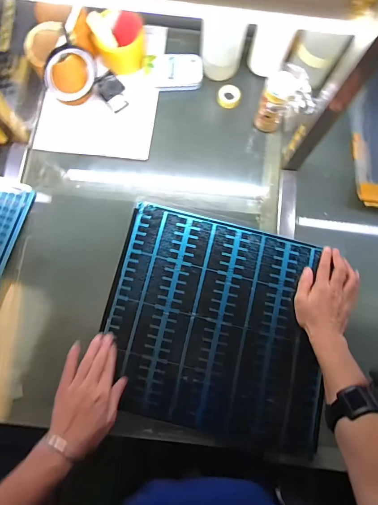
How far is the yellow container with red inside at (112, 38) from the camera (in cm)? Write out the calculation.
Edges: (116, 10), (116, 75)
True span ≈ 12.0 cm
Apparent span = 75 - 10 = 65 px
Focal length ≈ 310 px
Depth = focal length × true span / apparent span = 310 × 12.0 / 65 = 57.2 cm
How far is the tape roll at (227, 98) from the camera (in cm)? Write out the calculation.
Edges: (229, 84), (229, 109)
True span ≈ 4.9 cm
Apparent span = 109 - 84 = 25 px
Depth = focal length × true span / apparent span = 310 × 4.9 / 25 = 60.8 cm
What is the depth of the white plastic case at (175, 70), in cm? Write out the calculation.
Edges: (147, 73), (203, 74)
True span ≈ 10.6 cm
Apparent span = √((203 - 147)² + (74 - 73)²) = 56 px
Depth = focal length × true span / apparent span = 310 × 10.6 / 56 = 58.7 cm
